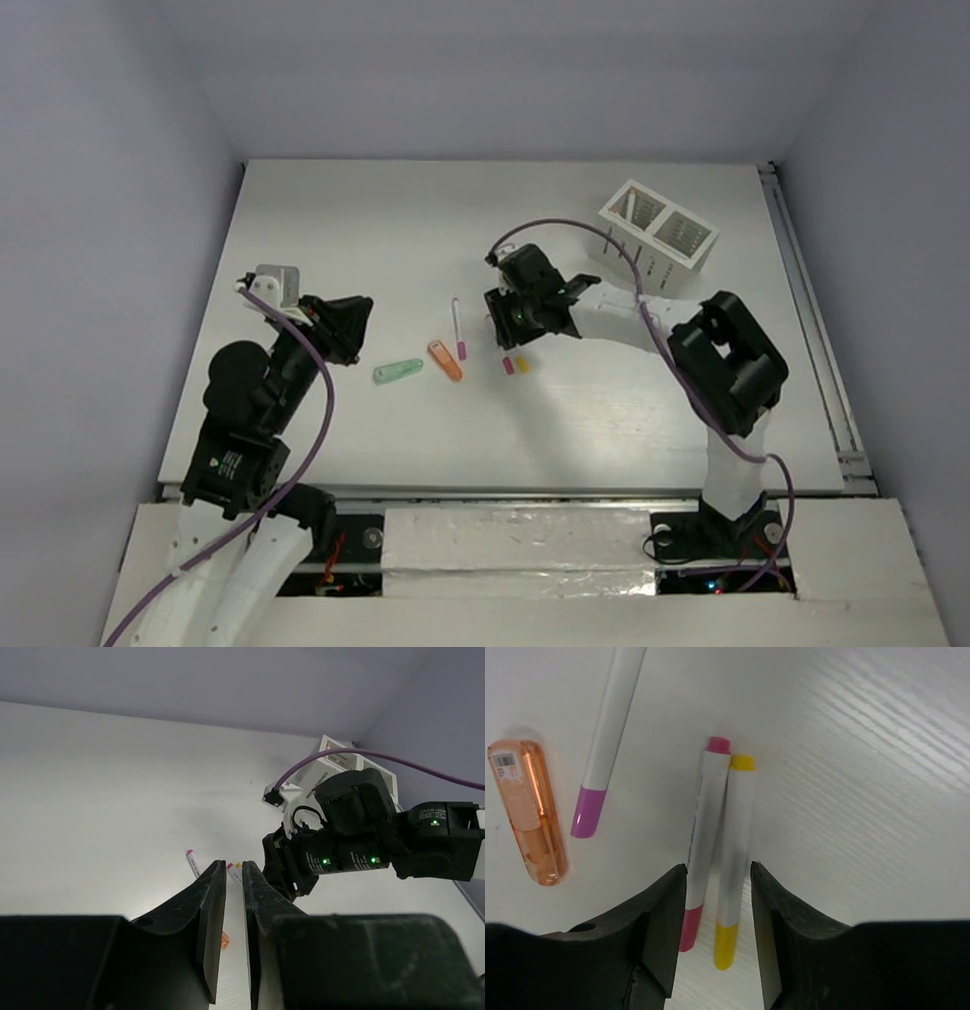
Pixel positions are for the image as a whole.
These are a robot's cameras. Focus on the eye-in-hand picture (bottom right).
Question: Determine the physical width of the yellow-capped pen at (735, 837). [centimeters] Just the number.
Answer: 1.4

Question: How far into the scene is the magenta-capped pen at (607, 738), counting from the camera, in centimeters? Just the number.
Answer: 15.4

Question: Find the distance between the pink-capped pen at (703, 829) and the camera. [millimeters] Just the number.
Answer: 156

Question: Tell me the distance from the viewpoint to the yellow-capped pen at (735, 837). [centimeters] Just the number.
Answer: 15.9

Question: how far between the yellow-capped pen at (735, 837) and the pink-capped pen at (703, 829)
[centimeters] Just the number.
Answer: 1.7

